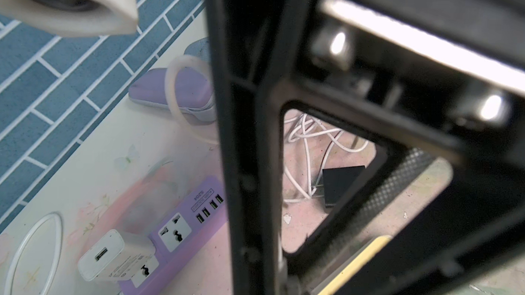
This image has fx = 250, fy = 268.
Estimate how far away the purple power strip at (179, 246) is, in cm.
29.9
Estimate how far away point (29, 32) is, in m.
0.351
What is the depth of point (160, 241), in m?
0.303
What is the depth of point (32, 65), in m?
0.366
